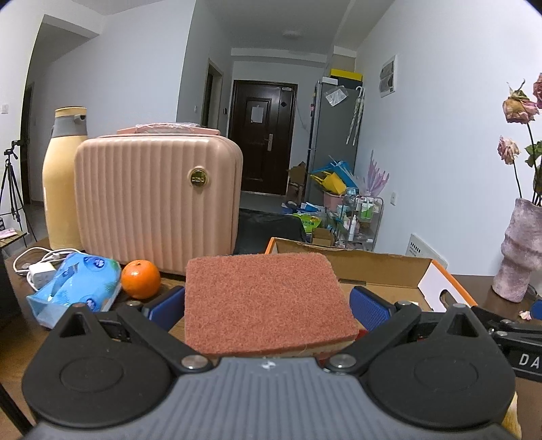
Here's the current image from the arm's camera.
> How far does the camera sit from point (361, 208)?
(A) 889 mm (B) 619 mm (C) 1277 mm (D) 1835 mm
D
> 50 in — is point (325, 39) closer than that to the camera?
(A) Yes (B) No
B
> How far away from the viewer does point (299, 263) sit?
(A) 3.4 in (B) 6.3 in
B
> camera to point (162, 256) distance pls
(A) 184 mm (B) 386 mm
B
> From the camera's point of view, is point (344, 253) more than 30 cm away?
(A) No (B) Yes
B
